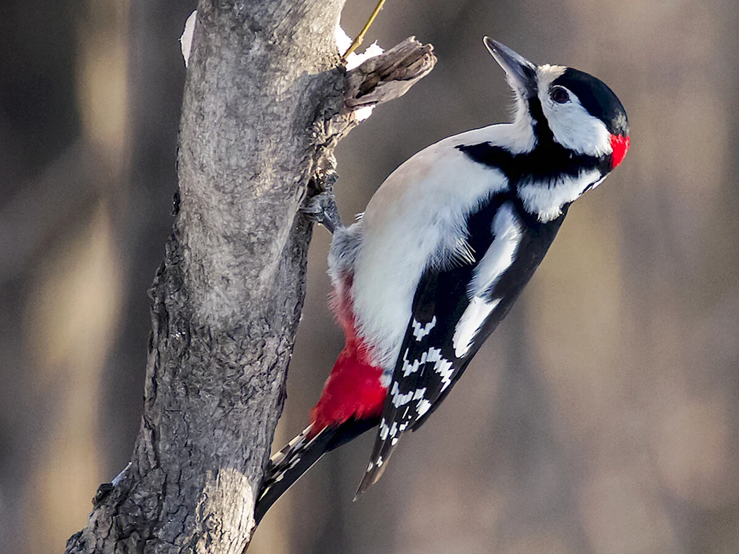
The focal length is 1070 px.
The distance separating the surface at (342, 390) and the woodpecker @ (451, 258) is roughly 6.6cm.
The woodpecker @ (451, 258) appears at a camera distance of 38.3cm.
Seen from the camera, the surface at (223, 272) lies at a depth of 33.2cm.
